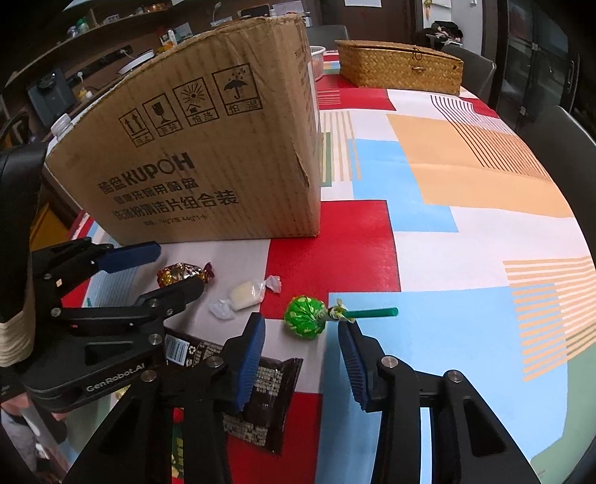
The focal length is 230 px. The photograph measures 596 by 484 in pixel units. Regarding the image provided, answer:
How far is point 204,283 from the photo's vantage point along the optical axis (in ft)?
0.508

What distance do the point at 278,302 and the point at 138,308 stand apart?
0.091 meters

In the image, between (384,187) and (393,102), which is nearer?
(384,187)

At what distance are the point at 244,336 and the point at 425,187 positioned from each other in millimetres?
198

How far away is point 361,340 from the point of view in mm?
91

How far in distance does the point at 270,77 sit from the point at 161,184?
0.101 meters

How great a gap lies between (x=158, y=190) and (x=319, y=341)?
0.148m

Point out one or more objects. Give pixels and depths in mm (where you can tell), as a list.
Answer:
- dark snack packet (268,379): 116 mm
- patterned tablecloth (465,242): 154 mm
- foil candy (182,273)
- green lollipop (305,316): 123 mm
- box (208,156): 108 mm
- wicker basket (398,65)

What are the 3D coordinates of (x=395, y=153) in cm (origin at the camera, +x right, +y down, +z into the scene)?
(10.4, -11.4, 22.1)

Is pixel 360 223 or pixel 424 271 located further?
pixel 360 223

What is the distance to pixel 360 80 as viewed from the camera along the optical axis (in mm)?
335

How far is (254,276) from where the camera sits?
0.552ft

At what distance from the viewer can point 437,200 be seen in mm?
180

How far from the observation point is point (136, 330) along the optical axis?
0.091 m

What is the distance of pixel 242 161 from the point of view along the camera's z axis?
0.368ft

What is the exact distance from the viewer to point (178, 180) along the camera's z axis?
124mm

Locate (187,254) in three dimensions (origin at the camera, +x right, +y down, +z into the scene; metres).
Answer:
(-0.103, -0.002, 0.190)
